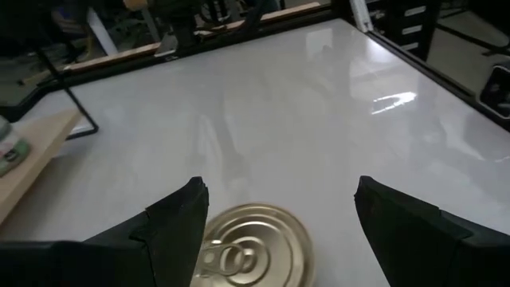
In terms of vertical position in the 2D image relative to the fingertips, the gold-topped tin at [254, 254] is further down.
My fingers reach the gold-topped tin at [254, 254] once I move 0.5 inches to the left, 2.7 inches down and 1.5 inches forward.
